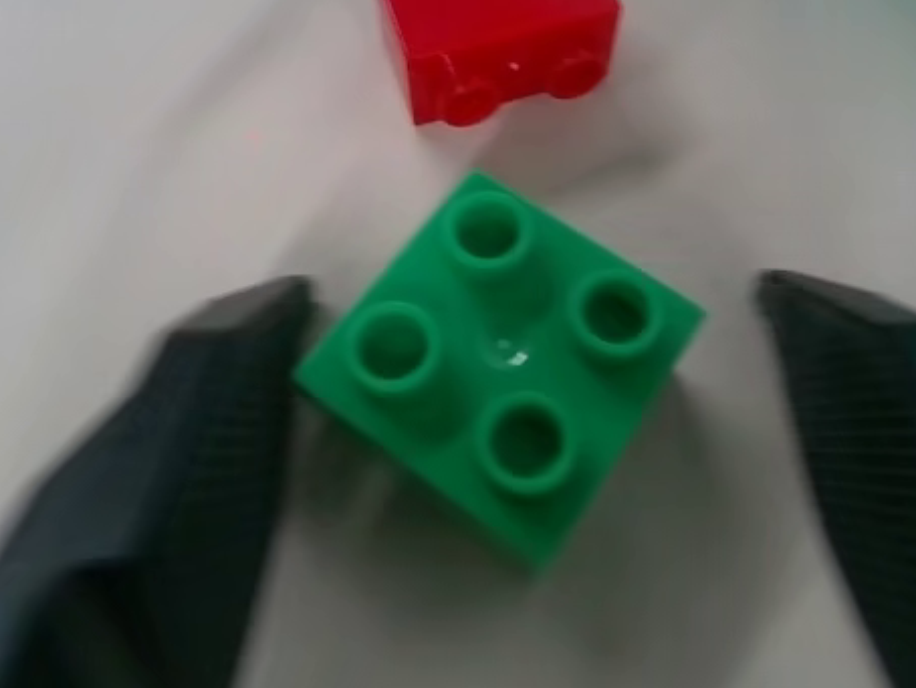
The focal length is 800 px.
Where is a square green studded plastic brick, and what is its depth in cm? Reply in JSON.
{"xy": [503, 390], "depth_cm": 8.4}
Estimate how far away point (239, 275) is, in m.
0.112
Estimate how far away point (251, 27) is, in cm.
13.1
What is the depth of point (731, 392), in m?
0.102
